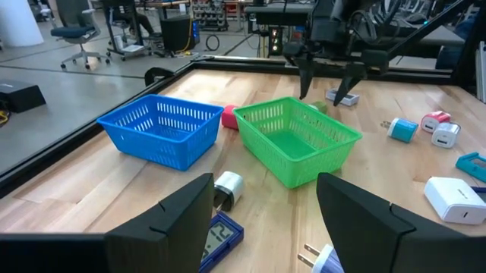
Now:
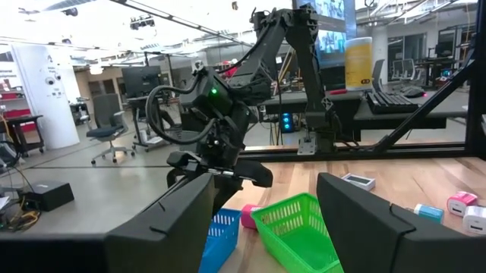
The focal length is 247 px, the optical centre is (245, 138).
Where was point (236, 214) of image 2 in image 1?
[217, 110]
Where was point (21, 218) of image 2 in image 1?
out of view
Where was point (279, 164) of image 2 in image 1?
[264, 75]
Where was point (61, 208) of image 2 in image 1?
[32, 111]
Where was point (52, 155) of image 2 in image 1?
[14, 53]
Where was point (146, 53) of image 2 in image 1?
out of view
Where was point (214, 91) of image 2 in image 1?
moved
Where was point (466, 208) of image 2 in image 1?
[438, 125]
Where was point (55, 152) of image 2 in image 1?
[16, 50]
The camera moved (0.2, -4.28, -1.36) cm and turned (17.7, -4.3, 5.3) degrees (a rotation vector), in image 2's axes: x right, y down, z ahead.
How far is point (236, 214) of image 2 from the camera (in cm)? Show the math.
Match in image 1: (217, 110)
Lens distortion: small
Corrected for the turn = (217, 110) rotated by (-17.7, 4.3, -5.3) degrees = (237, 189)
Disparity in y = 189 - 214 = -25 px
Pixels from centre = 189 - 138 = 51 px
Depth = (focal length * move down - pixels from centre * move ahead) / disparity = (247 * (-4.28) - 51 * (-1.36)) / (-25) = (-1057.16 - (-69.36)) / (-25) = -987.8 / (-25) = 39.5 cm
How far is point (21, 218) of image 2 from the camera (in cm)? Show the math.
Match in image 1: out of view, so can't triangulate
Depth by eye ≈ 243.4 cm
